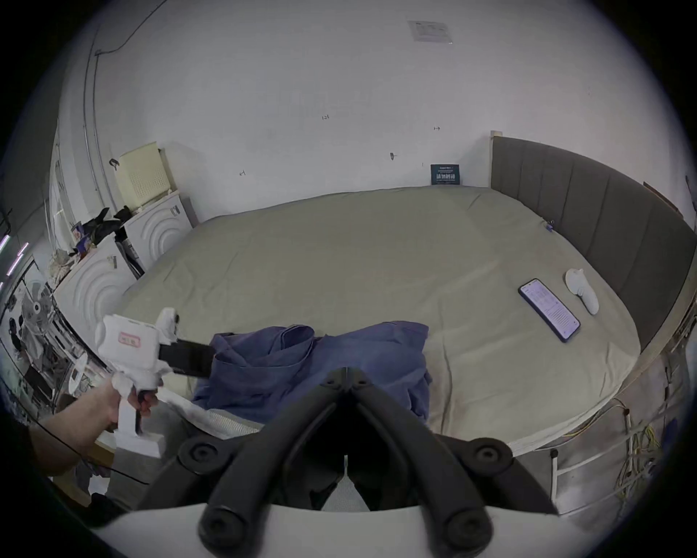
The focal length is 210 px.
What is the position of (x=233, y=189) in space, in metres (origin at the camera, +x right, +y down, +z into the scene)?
(-0.825, -0.643, 1.243)

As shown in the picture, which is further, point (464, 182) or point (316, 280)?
point (464, 182)

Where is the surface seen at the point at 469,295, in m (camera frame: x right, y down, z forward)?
(0.245, 0.033, 0.373)

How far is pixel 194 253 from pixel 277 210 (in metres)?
0.508

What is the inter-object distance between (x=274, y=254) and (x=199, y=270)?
340mm

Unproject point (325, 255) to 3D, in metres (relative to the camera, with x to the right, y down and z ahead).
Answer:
(-0.066, -0.068, 0.577)

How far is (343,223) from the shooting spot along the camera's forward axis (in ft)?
2.449

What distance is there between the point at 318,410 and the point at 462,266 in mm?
473

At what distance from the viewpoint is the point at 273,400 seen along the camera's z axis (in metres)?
0.241

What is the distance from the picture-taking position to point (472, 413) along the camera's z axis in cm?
21.1

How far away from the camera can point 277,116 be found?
0.919 metres

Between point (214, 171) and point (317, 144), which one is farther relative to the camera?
point (214, 171)

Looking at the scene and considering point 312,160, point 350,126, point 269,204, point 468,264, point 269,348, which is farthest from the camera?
point 269,204

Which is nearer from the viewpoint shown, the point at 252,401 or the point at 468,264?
the point at 252,401

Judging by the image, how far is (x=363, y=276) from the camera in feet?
1.563

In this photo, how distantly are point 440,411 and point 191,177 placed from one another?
194.5 centimetres

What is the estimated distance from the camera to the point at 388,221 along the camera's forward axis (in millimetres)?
702

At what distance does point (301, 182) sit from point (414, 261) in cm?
99.5

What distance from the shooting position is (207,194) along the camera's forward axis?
4.188ft

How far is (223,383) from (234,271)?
1.418 ft

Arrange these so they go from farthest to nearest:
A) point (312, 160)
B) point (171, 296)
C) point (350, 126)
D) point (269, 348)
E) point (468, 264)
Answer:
point (312, 160), point (350, 126), point (171, 296), point (468, 264), point (269, 348)

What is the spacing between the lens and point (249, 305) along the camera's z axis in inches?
18.05

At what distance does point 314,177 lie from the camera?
1148 millimetres
